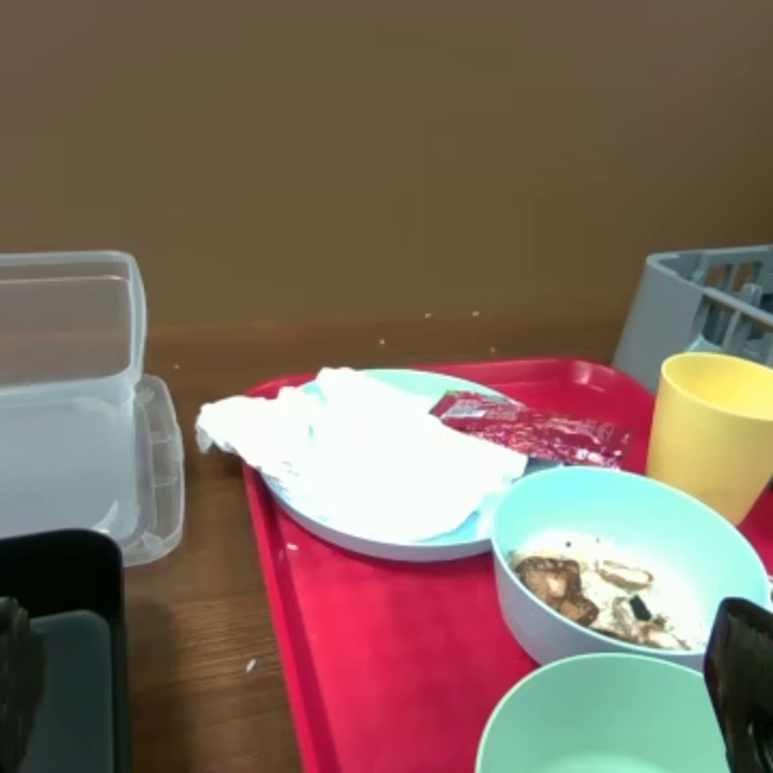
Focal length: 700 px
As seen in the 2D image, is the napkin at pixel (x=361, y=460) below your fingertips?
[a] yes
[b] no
[b]

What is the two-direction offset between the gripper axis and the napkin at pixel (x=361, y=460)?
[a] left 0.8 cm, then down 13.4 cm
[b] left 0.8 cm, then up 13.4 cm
[a]

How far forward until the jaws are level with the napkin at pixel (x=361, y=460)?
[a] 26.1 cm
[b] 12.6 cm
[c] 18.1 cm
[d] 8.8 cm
[a]

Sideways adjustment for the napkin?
Left 0.8 cm

